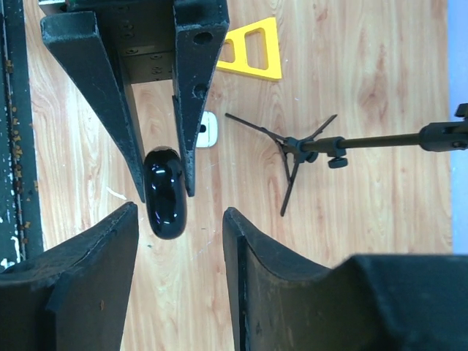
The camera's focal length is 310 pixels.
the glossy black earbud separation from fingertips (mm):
30
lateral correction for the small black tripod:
right
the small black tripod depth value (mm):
226
